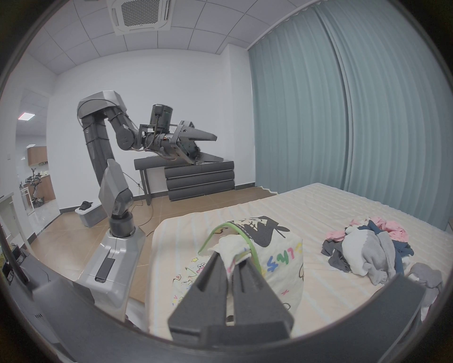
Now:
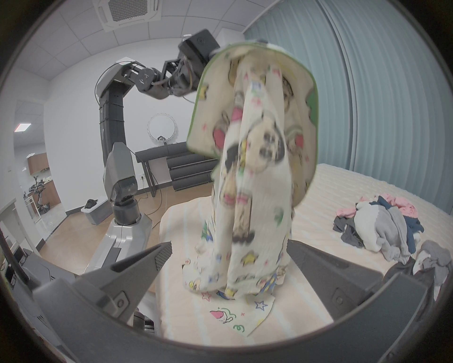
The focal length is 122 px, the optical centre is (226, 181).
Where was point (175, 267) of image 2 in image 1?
[165, 281]
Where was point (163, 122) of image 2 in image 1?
hidden
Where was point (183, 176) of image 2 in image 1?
[179, 187]
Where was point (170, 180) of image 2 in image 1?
[166, 190]
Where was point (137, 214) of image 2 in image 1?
[131, 228]
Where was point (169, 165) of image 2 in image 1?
[167, 175]
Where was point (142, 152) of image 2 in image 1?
[140, 160]
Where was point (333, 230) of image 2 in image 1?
[321, 253]
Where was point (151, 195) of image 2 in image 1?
[146, 203]
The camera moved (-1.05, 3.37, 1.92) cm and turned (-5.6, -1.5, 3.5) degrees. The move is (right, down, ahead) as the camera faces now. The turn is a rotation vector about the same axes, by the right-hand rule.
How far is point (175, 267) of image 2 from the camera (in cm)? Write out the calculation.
Match in image 1: (165, 281)
Lens distortion: too large to triangulate
Depth ≈ 29.2 cm
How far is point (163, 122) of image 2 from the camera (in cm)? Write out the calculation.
Match in image 1: hidden, so can't triangulate
Depth ≈ 179.4 cm
